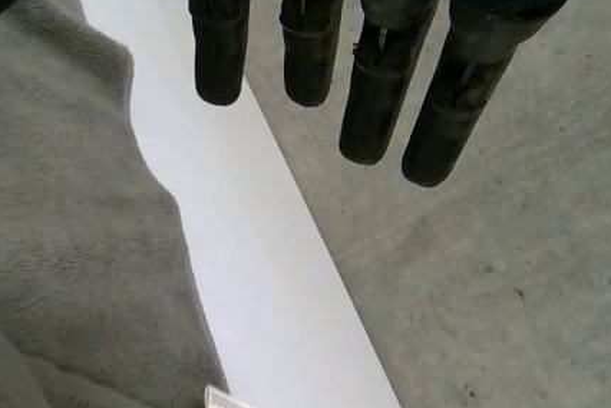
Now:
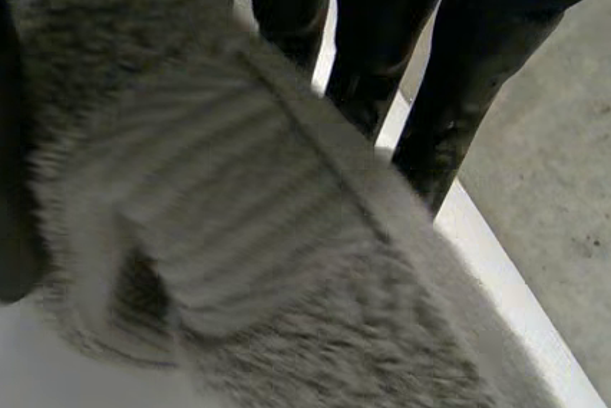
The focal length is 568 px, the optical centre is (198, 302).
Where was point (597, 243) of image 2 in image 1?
[472, 394]
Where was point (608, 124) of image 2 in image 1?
[489, 283]
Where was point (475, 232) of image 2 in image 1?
[362, 367]
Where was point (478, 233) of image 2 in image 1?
[365, 369]
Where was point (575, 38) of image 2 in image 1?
[466, 197]
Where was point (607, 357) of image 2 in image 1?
out of view
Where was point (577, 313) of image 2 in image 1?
out of view
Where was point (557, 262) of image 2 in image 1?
[436, 405]
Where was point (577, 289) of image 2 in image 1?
out of view
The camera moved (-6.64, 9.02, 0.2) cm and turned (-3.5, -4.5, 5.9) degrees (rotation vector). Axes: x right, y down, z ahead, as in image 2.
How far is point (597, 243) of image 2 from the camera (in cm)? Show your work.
In image 1: (472, 394)
Lens distortion: small
With the camera's turn undone = (472, 394) rotated by (3.5, 4.5, -5.9) degrees = (534, 330)
Parallax in y = 330 − 243 = 87 px
Pixels from centre = 330 − 302 = 28 px
Depth = (focal length × move down − pixels from centre × move ahead) ÷ parallax = (568 × 9.02 − 28 × 0.2) ÷ 87 = (5123.36 − 5.6) ÷ 87 = 5117.76 ÷ 87 = 58.8 cm
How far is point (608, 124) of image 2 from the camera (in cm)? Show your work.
In image 1: (489, 283)
Lens distortion: too large to triangulate
Estimated depth ≈ 56.9 cm
